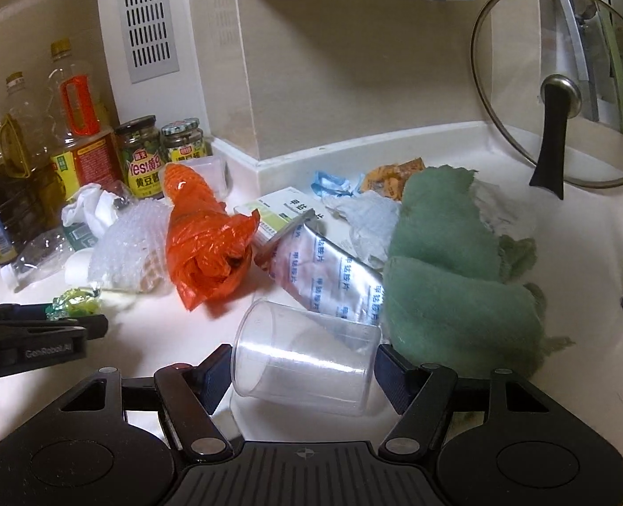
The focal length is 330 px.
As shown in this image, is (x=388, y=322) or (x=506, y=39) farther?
(x=506, y=39)

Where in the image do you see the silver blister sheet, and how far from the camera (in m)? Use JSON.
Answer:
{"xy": [332, 279], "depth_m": 0.218}

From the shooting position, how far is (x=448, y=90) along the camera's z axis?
0.445 m

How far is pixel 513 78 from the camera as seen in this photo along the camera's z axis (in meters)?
0.451

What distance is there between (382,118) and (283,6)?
0.195 m

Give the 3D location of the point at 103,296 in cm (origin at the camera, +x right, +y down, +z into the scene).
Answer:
(-19.9, 4.0, 27.3)

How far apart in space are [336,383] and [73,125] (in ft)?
1.565

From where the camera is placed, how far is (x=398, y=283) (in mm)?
182

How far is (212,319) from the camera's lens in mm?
239

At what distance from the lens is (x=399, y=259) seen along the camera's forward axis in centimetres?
19.4

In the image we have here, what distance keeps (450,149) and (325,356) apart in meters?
0.472

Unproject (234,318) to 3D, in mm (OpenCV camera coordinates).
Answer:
(-57, 48, 239)

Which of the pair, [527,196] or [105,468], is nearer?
[105,468]

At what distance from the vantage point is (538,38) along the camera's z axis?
0.376 m

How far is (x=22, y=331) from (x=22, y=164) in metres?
0.347

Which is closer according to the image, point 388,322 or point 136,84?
point 388,322

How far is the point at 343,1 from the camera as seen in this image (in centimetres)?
30.3

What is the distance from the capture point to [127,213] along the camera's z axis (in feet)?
0.986
